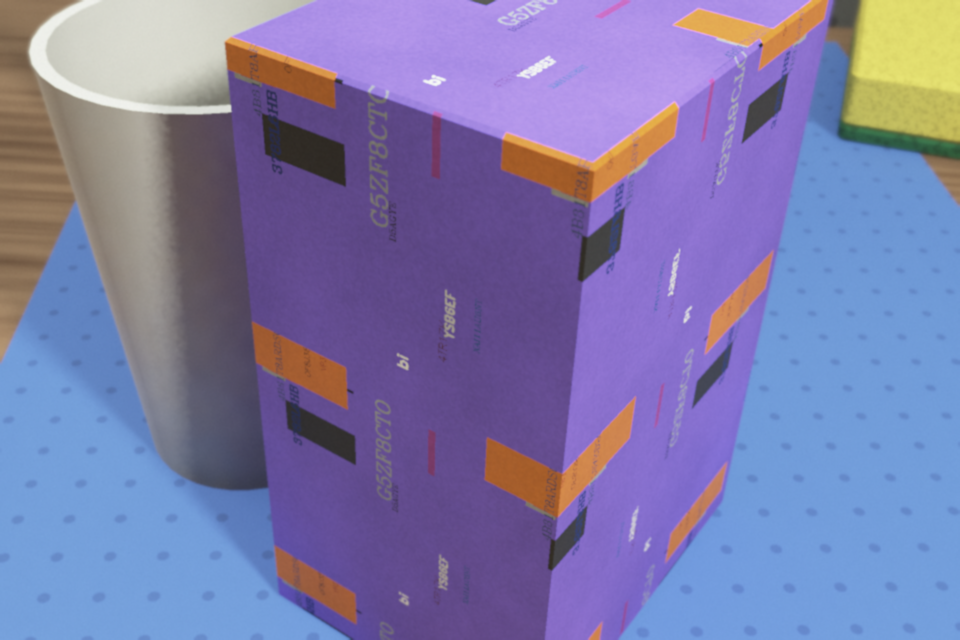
Operator: Compute the depth of the point at (287, 42) in camera coordinates.
A. 18 cm
B. 65 cm
C. 34 cm
D. 124 cm
Robot: A.
Operator: how far past the point at (448, 235) is the point at (842, 53), depth-wise
A. 35 cm
B. 16 cm
Robot: A.
Operator: Report the depth value at the point at (592, 141).
A. 16 cm
B. 34 cm
Robot: A.
Operator: What distance is the point at (714, 610) from the camera at?
A. 113 cm
B. 12 cm
C. 26 cm
D. 54 cm
Robot: C.
Operator: Measure the straight-line distance from the point at (78, 70) to the point at (592, 141).
A. 67 cm
B. 31 cm
C. 14 cm
D. 143 cm
Robot: C.
Operator: The point at (460, 238) or the point at (78, 70), which one's closer?
A. the point at (460, 238)
B. the point at (78, 70)
Robot: A.
